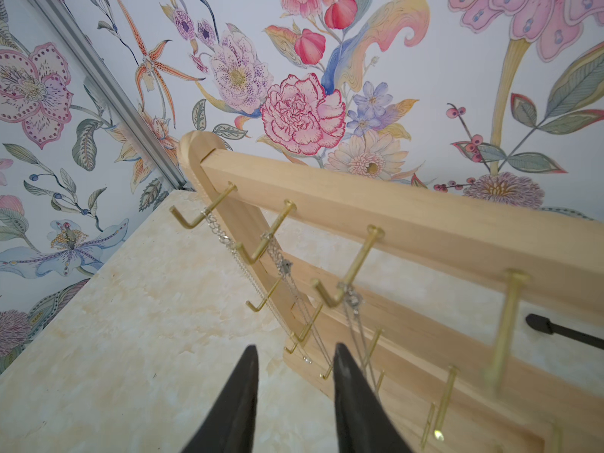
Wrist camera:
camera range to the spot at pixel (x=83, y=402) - 0.367 metres
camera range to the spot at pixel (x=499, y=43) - 0.249 metres
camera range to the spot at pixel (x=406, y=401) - 0.266 metres
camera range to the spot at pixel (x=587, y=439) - 0.110 metres
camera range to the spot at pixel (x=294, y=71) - 0.356 metres
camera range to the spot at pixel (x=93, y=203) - 0.567 metres
